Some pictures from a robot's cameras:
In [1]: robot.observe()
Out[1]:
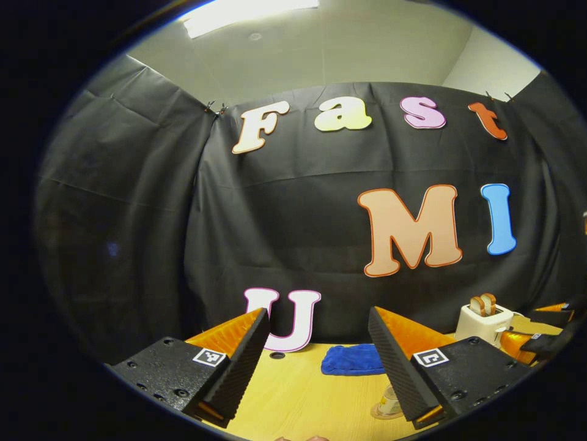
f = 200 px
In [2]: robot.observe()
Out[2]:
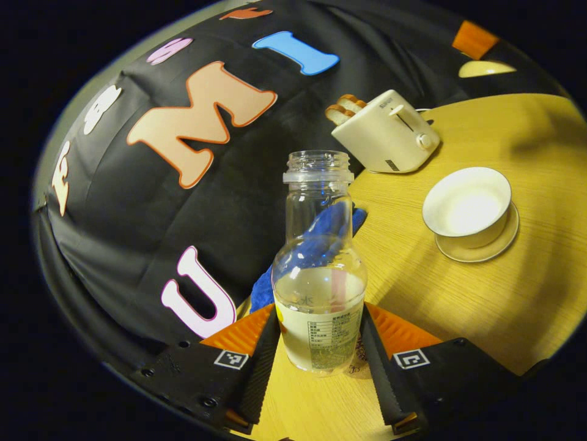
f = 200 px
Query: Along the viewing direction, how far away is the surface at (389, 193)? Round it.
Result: about 33cm
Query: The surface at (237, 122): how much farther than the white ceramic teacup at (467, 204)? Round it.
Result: about 31cm
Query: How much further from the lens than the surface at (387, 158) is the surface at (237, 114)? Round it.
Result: about 11cm
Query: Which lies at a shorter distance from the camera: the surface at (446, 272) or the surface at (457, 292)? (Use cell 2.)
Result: the surface at (457, 292)
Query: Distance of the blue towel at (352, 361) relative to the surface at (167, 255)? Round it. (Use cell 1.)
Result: about 72cm
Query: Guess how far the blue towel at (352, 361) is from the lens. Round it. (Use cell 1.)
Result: about 40cm
